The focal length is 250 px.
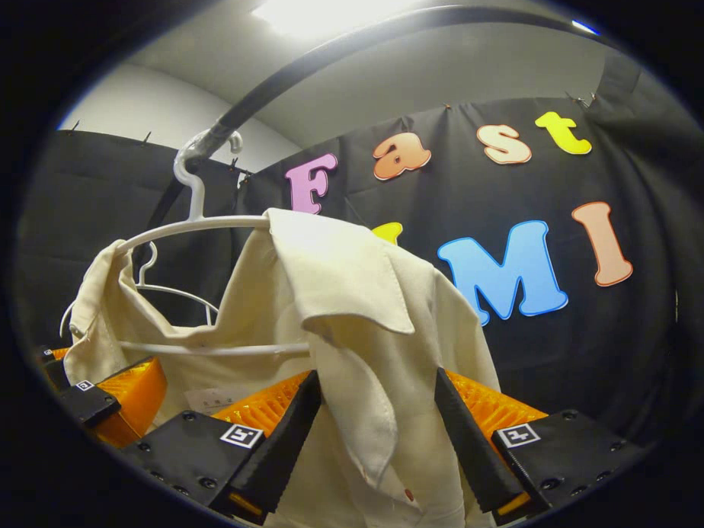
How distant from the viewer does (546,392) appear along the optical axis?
420 mm

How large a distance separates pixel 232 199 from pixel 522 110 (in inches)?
58.70

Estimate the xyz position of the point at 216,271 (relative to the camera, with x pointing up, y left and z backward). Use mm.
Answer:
(-34, 610, -975)

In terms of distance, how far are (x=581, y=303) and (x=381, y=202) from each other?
0.742m

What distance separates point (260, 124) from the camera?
86.86 inches

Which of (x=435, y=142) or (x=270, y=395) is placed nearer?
(x=270, y=395)

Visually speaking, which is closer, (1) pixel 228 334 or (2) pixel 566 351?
(1) pixel 228 334

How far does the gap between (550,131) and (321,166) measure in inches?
38.45

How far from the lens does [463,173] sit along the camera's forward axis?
2.253 feet

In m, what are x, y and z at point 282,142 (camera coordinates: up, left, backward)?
(1.595, 0.851, -2.448)

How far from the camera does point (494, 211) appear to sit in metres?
0.613

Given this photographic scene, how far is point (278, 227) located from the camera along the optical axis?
12.7cm

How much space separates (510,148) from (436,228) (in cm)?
44.2

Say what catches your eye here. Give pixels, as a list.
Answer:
- empty hanger [162, 289]
- rail [316, 59]

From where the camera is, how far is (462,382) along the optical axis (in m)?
0.112

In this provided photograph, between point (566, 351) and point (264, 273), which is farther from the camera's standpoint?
point (566, 351)

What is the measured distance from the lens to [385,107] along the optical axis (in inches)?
80.42

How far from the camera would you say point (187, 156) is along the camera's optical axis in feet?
0.469
